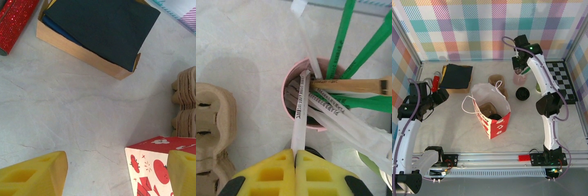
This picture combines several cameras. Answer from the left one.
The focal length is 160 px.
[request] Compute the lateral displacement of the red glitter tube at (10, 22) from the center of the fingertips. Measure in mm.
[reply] Should be 179 mm left.
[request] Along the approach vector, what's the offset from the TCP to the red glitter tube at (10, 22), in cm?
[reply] It's 23.1 cm.
